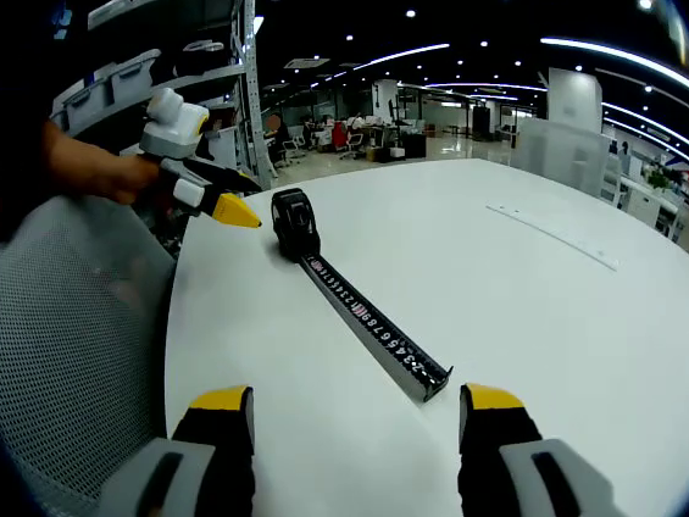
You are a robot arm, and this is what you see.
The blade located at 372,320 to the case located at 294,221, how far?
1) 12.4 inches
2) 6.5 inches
2
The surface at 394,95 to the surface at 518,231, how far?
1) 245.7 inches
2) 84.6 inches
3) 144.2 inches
1
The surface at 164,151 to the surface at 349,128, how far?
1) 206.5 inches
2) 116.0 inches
1
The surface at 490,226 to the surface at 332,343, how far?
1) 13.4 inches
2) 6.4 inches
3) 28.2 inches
1
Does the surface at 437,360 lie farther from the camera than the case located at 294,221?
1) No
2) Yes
1
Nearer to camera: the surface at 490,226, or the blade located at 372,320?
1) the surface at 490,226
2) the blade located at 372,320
2
